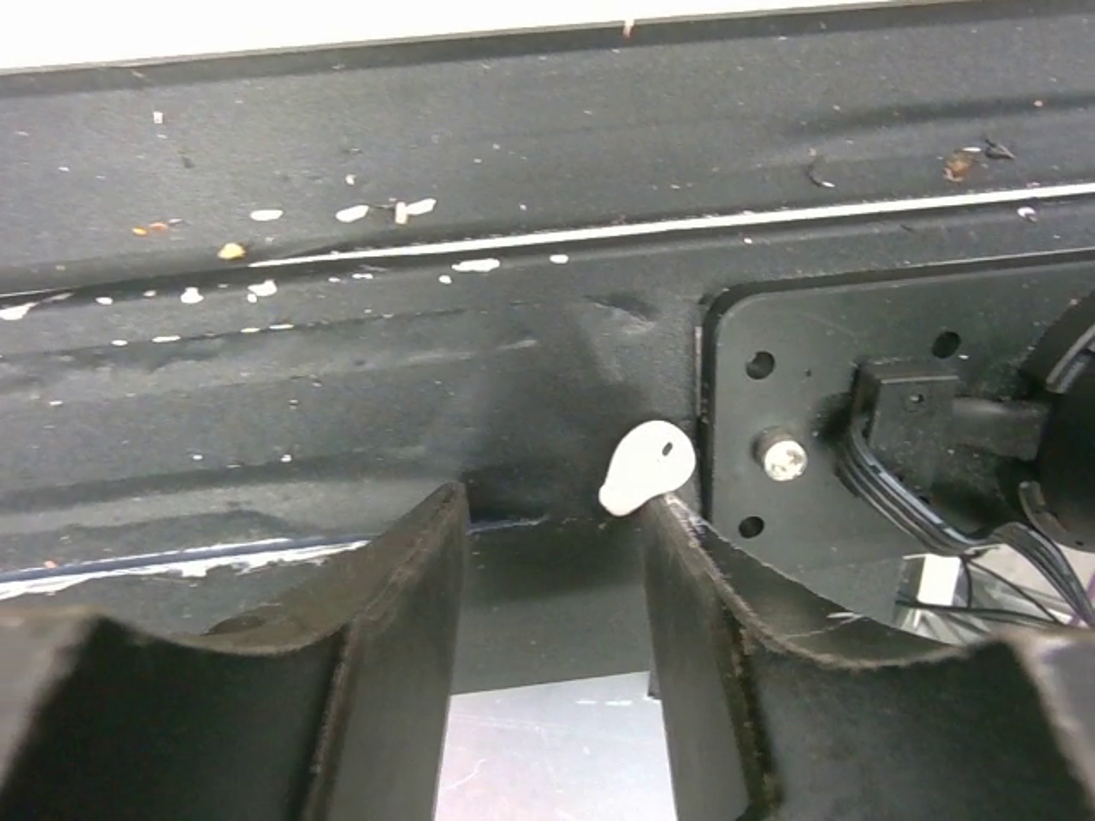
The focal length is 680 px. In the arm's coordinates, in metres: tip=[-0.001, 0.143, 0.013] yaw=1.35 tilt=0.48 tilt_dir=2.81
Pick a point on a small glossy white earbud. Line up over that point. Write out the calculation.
Small glossy white earbud: at (652, 462)
Going straight down, the gripper lands at: (553, 491)
Gap right in the image ≈ 0.023 m
Gap up in the image ≈ 0.007 m
Image right, in the arm's axes = (cos(yaw), sin(yaw)) = (cos(1.35), sin(1.35)) = (0.219, 0.976)
Image up, in the arm's axes = (-sin(yaw), cos(yaw)) = (-0.976, 0.219)
Move = gap right · image right + gap up · image up = 0.023 · (0.219, 0.976) + 0.007 · (-0.976, 0.219) = (-0.002, 0.024) m
Goal = tip + move = (-0.001, 0.143) + (-0.002, 0.024) = (-0.003, 0.167) m
Length of the move = √((-0.002)² + 0.024²) = 0.024 m
Lined up to begin with (within 0.02 m)? 0.024 ≥ 0.02, so no
